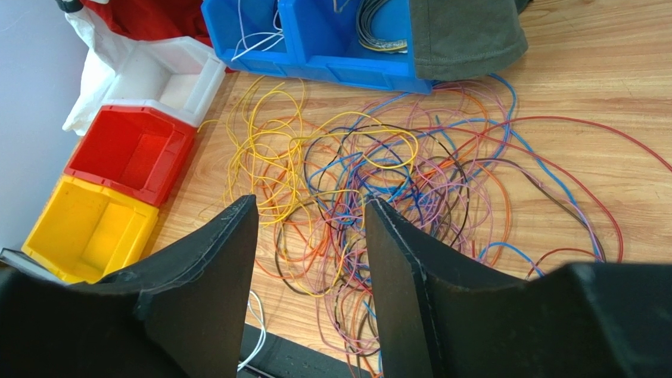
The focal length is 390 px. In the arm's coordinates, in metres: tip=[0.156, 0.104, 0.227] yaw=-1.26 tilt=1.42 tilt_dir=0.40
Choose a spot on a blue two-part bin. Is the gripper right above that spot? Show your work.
Blue two-part bin: at (319, 53)
Where the gripper would land: (441, 298)
Error right in the picture ≈ -0.086 m
Error up in the picture ≈ 0.278 m
Picture right, in the arm's axes = (cos(yaw), sin(yaw)) = (cos(-1.26), sin(-1.26)) = (0.306, -0.952)
Picture up, in the arm's axes = (-sin(yaw), cos(yaw)) = (0.952, 0.306)
Move = error right × picture right + error up × picture up = -0.086 × (0.306, -0.952) + 0.278 × (0.952, 0.306) = (0.238, 0.167) m
Target = tip + move = (0.156, 0.104) + (0.238, 0.167) = (0.394, 0.271) m
Length of the move = √(0.238² + 0.167²) = 0.291 m
Lined up (within 0.02 m)? 0.291 ≥ 0.02, so no
